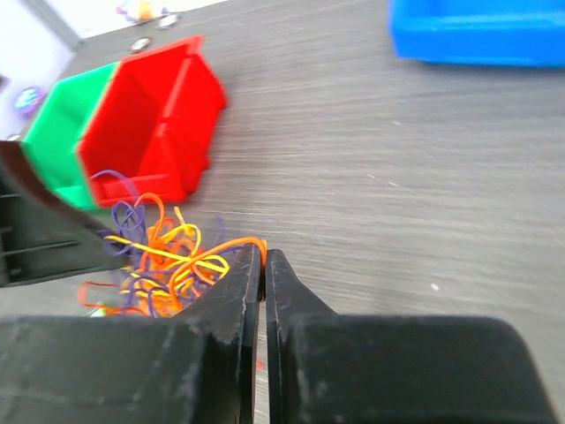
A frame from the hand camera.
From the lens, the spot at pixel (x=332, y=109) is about 39 cm away.
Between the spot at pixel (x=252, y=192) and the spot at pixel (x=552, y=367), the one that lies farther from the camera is the spot at pixel (x=252, y=192).
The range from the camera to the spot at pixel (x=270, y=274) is 11 cm.
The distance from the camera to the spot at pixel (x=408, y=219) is 29 cm.
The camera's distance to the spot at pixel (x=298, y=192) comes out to 35 cm.
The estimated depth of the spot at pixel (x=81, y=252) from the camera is 27 cm.
